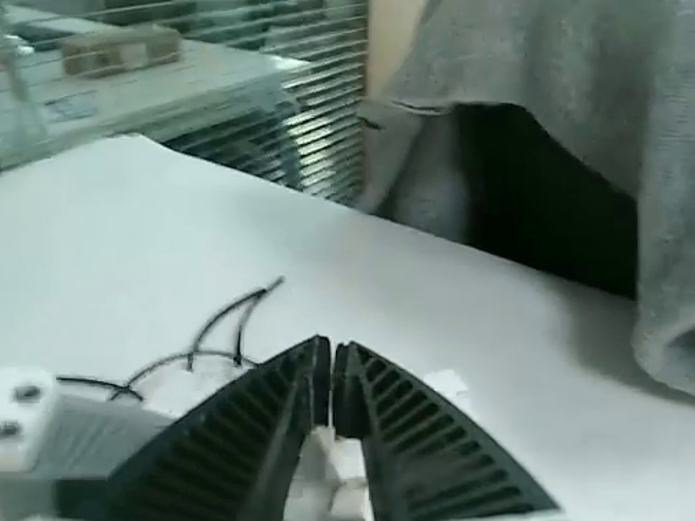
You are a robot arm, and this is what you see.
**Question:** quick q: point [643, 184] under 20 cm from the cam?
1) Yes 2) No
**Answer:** 2

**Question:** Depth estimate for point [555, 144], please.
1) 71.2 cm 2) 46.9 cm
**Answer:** 2

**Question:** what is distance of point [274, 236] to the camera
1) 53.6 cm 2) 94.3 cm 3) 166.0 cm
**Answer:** 1

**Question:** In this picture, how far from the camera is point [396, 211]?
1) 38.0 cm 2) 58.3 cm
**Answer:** 2

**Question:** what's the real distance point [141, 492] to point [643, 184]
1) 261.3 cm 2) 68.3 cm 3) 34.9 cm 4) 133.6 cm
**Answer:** 3

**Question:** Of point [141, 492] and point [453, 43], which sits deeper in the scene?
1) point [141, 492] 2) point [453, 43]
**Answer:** 2

